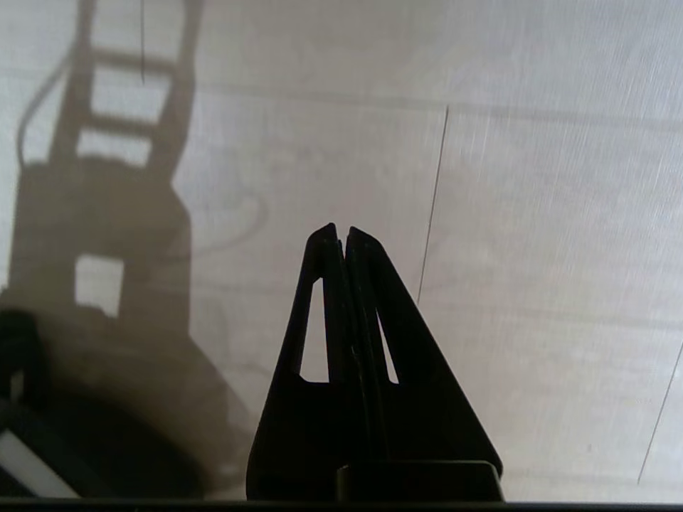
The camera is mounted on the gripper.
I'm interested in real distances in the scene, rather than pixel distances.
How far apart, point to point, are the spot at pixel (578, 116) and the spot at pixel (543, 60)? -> 5.8 cm
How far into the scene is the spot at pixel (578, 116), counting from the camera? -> 41.7 cm
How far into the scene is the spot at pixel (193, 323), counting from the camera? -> 46.9 cm
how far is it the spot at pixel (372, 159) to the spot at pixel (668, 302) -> 31.8 cm
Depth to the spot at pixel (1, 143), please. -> 42.1 cm
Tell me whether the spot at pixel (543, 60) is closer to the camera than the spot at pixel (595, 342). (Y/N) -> Y
